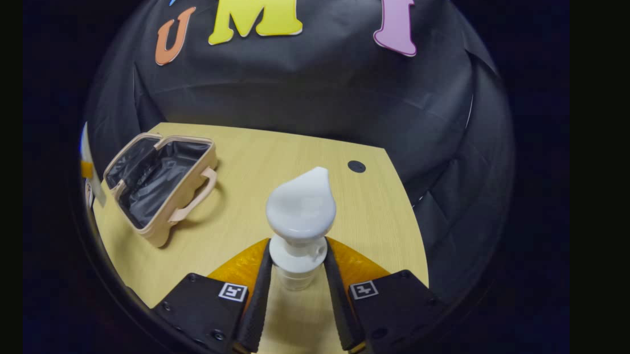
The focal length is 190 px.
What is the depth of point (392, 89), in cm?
49.9
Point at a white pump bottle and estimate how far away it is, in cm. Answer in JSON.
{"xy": [301, 213], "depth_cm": 8.5}
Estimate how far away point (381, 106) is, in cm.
55.1
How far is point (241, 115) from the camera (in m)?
0.641
